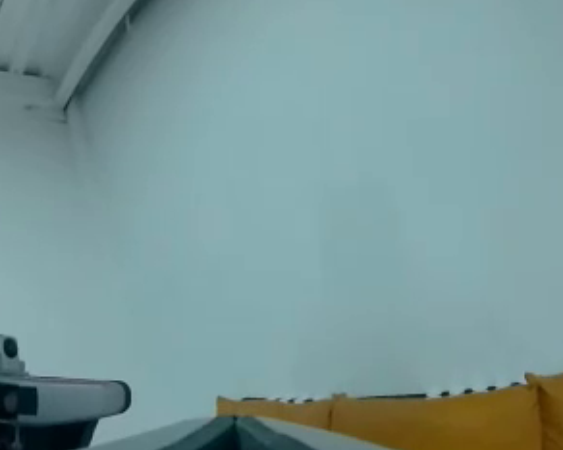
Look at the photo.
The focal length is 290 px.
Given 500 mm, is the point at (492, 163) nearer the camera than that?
No.
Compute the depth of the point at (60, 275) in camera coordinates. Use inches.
The camera is 54.8 in from the point at (60, 275).
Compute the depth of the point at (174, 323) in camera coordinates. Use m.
I'd say 1.269 m.
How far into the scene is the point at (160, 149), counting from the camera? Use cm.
Maybe 132.3 cm.
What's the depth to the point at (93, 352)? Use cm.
Around 136.2 cm.
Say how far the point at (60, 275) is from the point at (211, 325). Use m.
The distance is about 1.031 m.
